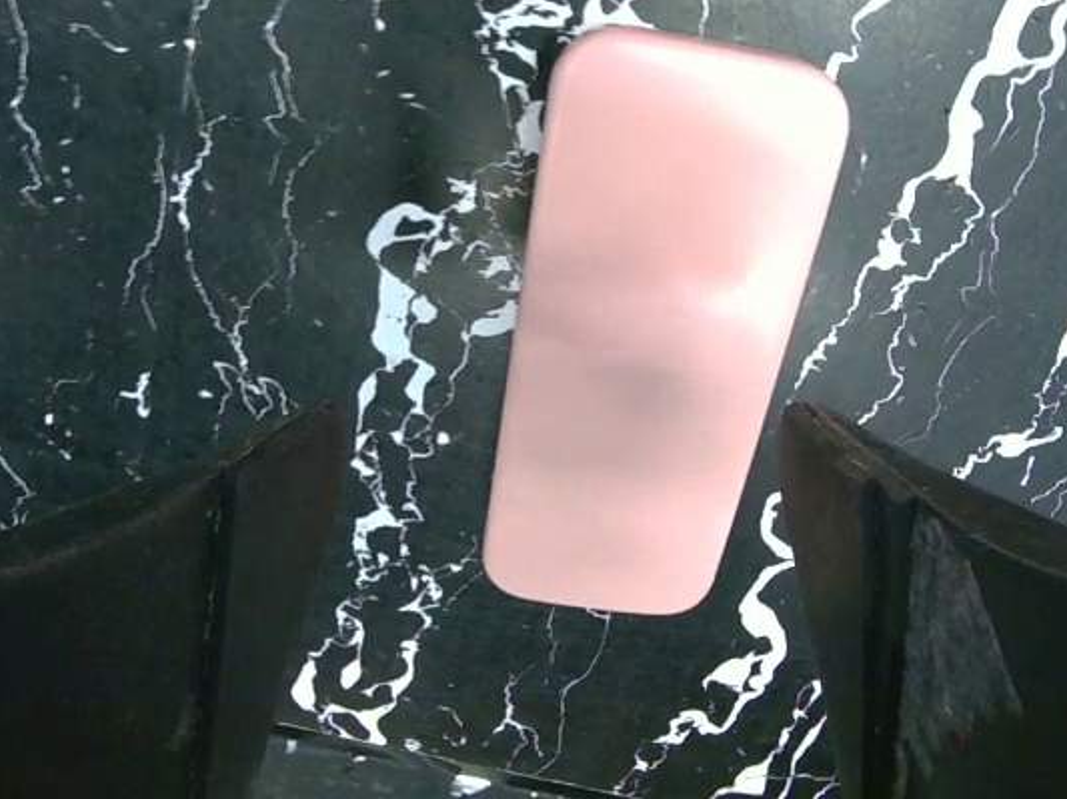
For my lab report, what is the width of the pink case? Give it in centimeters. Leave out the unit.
6.7
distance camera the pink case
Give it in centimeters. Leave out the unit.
17.7
